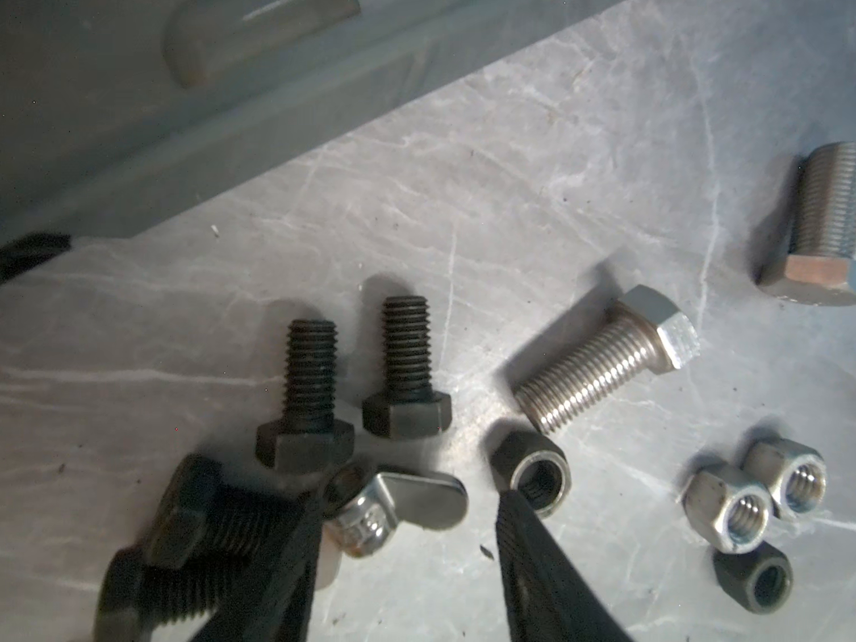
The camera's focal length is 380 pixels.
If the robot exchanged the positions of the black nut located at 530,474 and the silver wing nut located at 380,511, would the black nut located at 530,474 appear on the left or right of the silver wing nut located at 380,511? Left.
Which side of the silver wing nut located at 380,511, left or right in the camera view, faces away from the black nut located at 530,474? Left.
